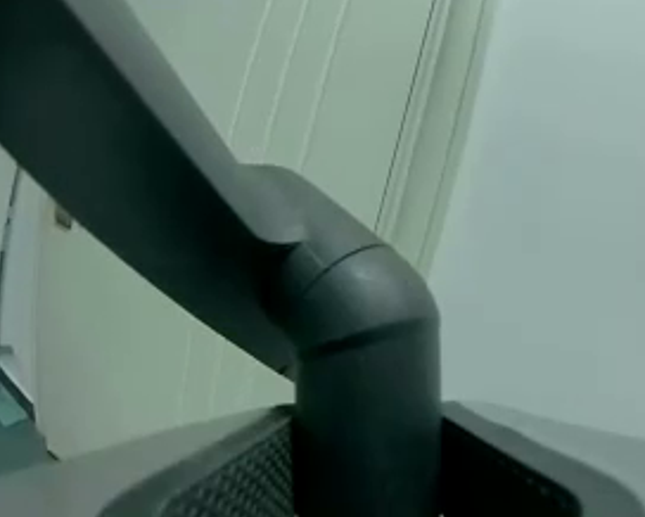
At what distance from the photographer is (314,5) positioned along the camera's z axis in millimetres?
599

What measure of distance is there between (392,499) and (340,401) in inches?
1.14

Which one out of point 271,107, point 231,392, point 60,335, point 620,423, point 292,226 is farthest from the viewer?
point 60,335

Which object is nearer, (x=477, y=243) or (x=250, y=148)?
(x=477, y=243)

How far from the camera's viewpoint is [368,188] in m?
0.591

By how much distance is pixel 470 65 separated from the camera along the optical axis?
1.665 ft

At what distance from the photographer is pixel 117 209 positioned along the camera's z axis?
0.238 feet

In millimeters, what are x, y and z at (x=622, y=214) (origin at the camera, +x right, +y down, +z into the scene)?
(456, -63, 434)

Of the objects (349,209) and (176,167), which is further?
(349,209)

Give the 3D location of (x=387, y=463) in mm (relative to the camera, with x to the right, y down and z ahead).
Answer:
(15, 52, 82)

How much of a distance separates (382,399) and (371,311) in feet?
0.073

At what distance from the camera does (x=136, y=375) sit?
82.5cm

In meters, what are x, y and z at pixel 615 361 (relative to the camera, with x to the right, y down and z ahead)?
(0.455, 0.172, 0.447)

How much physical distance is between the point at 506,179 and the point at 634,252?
0.777 feet

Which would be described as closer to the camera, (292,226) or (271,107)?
(292,226)

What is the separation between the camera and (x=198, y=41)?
0.694 metres

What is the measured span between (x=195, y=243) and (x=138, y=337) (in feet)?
2.792

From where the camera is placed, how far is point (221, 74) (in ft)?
2.223

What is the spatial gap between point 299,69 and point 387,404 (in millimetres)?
662

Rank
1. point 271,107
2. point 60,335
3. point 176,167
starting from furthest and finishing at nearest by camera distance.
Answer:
point 60,335 > point 271,107 > point 176,167

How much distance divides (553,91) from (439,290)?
0.374 m

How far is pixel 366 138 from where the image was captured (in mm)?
585

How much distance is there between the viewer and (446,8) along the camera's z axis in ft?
1.677
